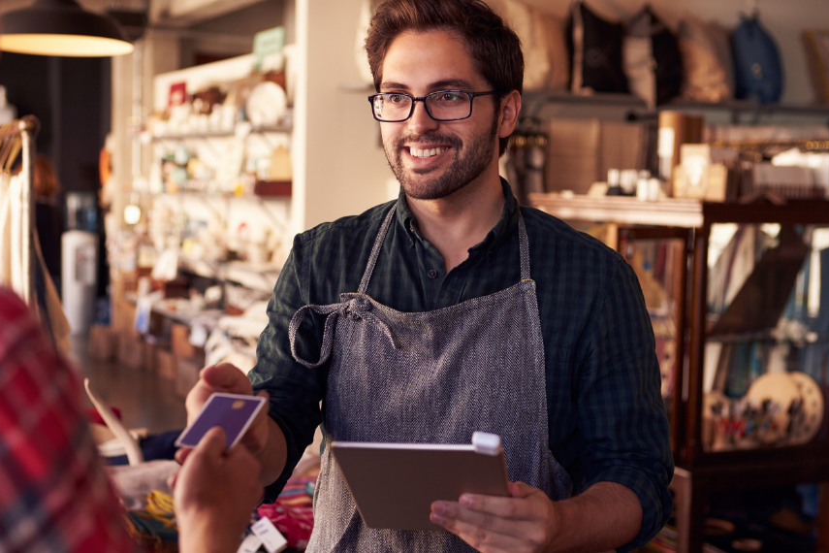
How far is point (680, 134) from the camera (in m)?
4.008
